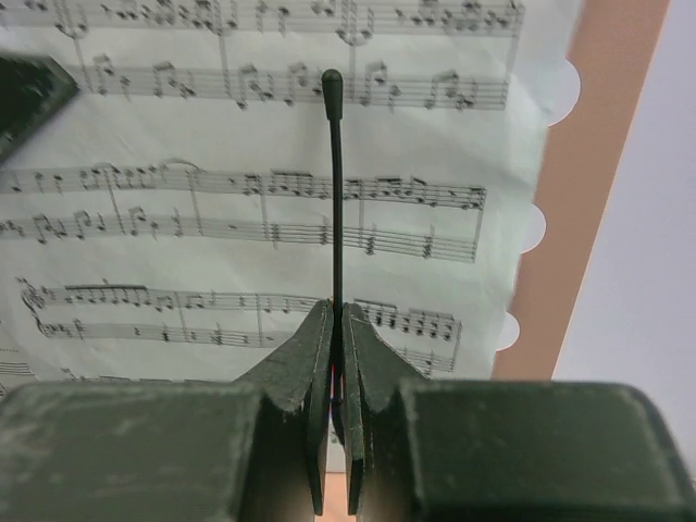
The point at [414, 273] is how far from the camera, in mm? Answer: About 170 mm.
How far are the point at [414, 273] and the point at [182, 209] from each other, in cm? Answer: About 9.6 cm.
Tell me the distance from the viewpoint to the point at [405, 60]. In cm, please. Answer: About 13.3 cm.
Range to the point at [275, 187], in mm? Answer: About 165 mm.
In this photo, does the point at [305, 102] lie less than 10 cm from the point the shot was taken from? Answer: No.
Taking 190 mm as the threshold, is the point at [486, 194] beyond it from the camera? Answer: No.
